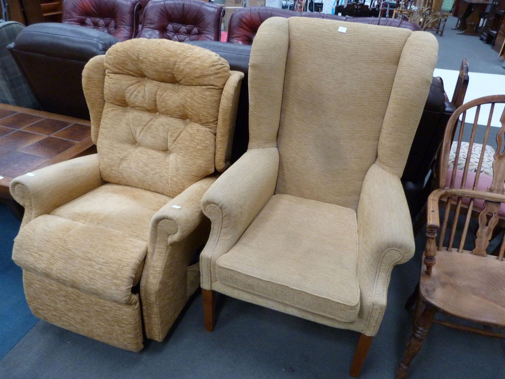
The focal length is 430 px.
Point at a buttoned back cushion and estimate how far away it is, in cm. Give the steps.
Position in the image: (160, 114)
Opposite edges: (147, 188), (172, 41)
Size in the image = √((172 − 147)² + (188 − 41)²) = 149 px
Real size ≈ 66.0 cm
Depth = focal length × real size / size in the image = 430 × 66.0 / 149 = 190.5 cm
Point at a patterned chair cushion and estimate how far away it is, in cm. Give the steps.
Position in the image: (473, 158)
Opposite edges: (449, 153), (492, 161)
Size in the image = √((492 − 449)² + (161 − 153)²) = 44 px
Real size ≈ 22.4 cm
Depth = focal length × real size / size in the image = 430 × 22.4 / 44 = 218.9 cm
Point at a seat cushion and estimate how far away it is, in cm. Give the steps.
Position in the image: (299, 257)
Opposite edges: (236, 244), (356, 269)
Size in the image = √((356 − 236)² + (269 − 244)²) = 123 px
Real size ≈ 46.6 cm
Depth = focal length × real size / size in the image = 430 × 46.6 / 123 = 162.9 cm
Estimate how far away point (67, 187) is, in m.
1.881
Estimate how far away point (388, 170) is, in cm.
183.7
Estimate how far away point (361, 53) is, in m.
1.812
